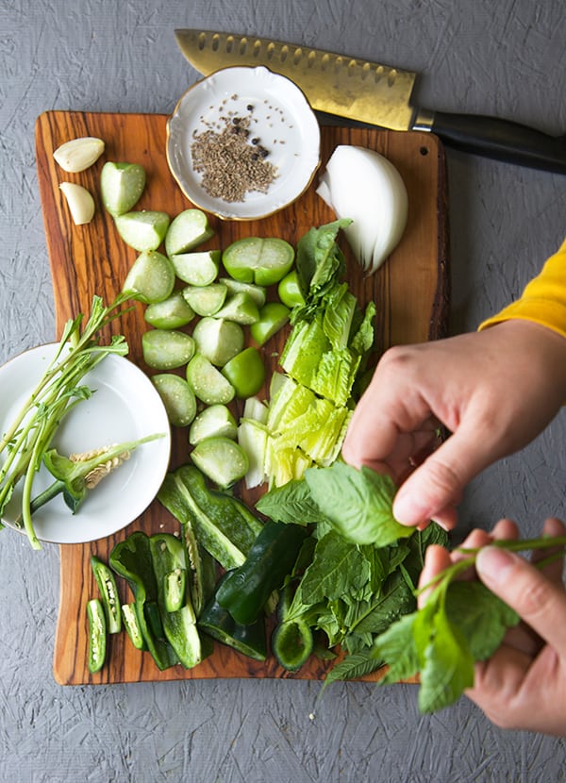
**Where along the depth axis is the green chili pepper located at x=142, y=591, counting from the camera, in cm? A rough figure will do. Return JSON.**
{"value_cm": 76}

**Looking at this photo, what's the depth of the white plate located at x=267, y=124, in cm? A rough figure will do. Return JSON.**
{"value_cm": 79}

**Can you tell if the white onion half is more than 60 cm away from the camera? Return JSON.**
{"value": true}

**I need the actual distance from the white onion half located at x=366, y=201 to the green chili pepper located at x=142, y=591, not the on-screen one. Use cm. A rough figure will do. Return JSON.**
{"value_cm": 30}

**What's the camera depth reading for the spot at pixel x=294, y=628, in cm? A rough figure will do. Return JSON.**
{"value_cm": 77}

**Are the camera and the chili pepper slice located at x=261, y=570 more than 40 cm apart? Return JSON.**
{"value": true}

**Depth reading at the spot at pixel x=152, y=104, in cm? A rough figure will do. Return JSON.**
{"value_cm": 82}

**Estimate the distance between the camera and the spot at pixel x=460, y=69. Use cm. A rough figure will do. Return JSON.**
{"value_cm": 83}

